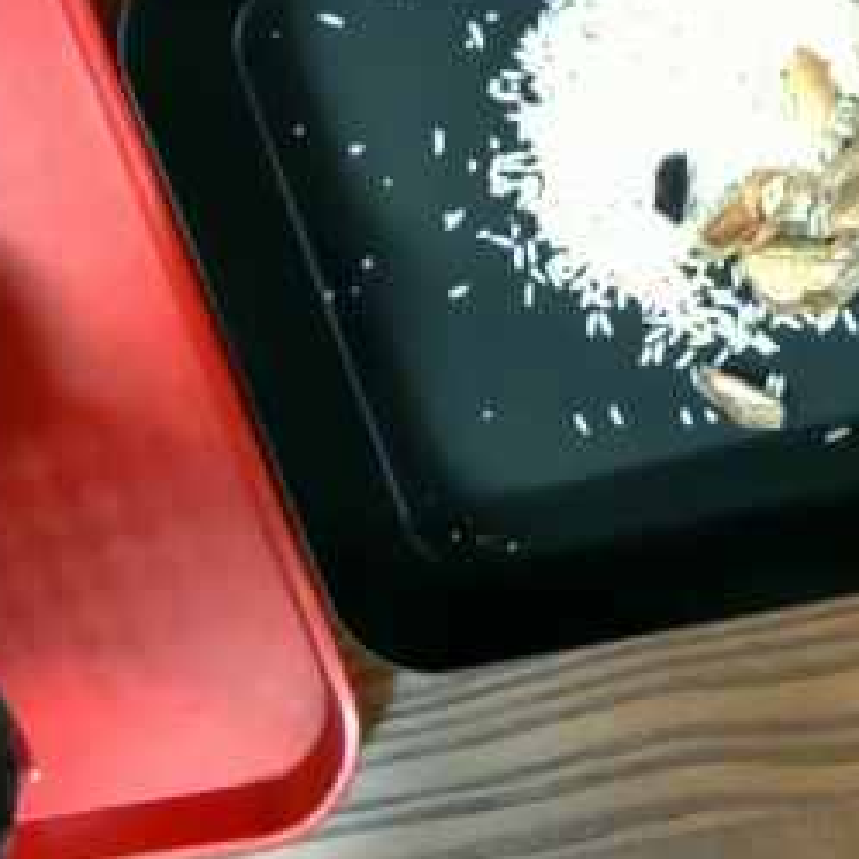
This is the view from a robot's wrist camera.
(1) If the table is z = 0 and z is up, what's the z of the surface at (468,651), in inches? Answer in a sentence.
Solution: It's 1.2 inches up.
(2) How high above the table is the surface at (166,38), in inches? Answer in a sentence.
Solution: It's 1.2 inches up.
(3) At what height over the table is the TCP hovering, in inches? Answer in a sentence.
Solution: The drop is 7.9 inches.
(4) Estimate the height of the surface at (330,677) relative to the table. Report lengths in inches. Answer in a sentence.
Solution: Its height is 0.6 inches.
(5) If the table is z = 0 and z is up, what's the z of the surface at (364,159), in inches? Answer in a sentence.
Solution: Its height is 0.0 inches.
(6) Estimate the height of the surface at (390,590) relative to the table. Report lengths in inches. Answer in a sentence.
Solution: It's 0.8 inches up.
